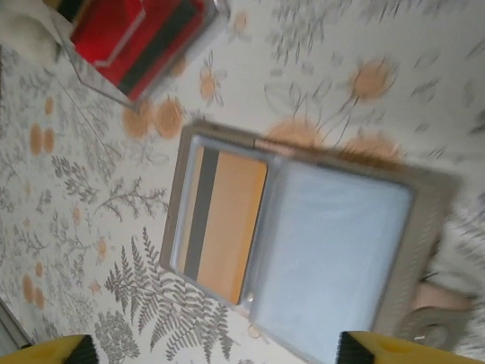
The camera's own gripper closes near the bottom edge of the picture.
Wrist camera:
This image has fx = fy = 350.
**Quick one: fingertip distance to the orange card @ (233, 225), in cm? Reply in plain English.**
The Euclidean distance from the gripper fingertips to the orange card @ (233, 225) is 11.6 cm.

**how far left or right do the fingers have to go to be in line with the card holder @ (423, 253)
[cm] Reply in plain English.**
The off-center distance of the card holder @ (423, 253) from the gripper centerline is 8.6 cm right.

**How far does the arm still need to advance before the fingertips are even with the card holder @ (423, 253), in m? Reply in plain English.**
For the fingertips to be even with the card holder @ (423, 253), the arm must advance 0.053 m.

